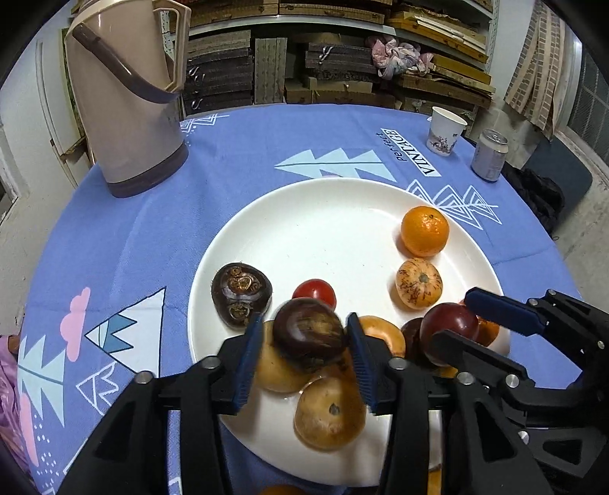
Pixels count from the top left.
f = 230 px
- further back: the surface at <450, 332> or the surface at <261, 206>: the surface at <261, 206>
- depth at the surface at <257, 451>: 3.7 in
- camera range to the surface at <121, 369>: 5.5 in
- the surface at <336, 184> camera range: 8.9 in
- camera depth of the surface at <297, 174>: 11.6 in
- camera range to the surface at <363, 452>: 4.3 in
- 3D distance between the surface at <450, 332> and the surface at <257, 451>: 4.6 in
